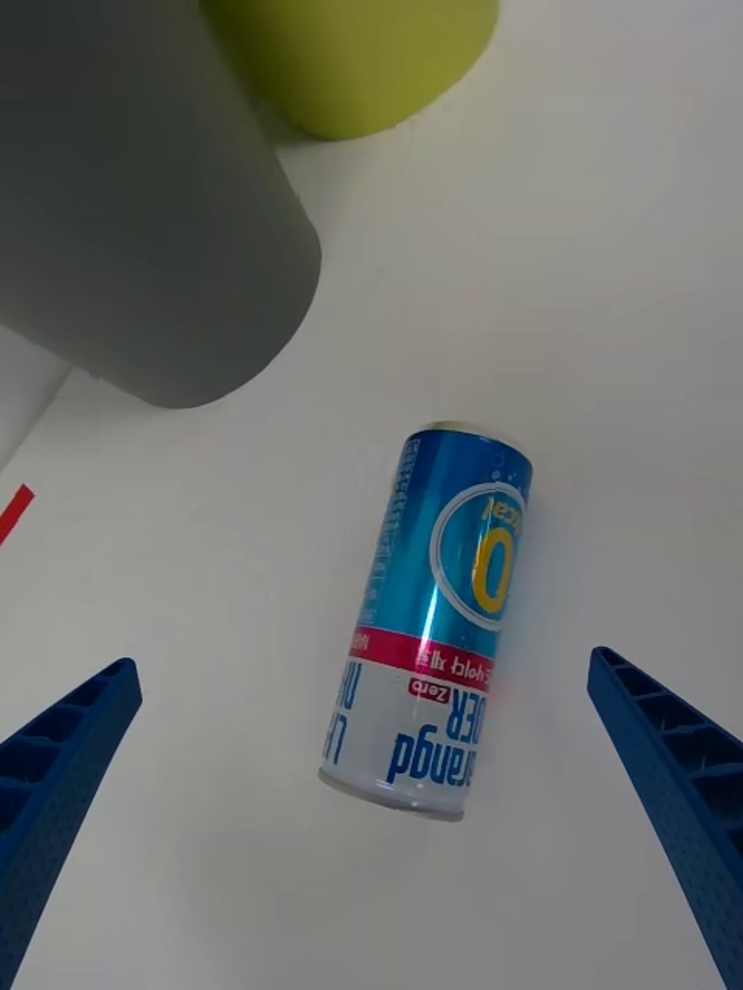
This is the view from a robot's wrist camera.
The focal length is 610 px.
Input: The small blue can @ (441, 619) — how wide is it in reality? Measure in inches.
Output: 1.9 inches or so.
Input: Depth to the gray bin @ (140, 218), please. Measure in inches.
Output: 9.8 inches.
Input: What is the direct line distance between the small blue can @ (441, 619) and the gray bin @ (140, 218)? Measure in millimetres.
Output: Around 202 millimetres, point to point.
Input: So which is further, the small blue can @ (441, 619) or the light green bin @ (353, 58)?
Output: The light green bin lies farther out.
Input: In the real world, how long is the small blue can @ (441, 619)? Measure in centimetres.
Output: Probably 12.8 centimetres.
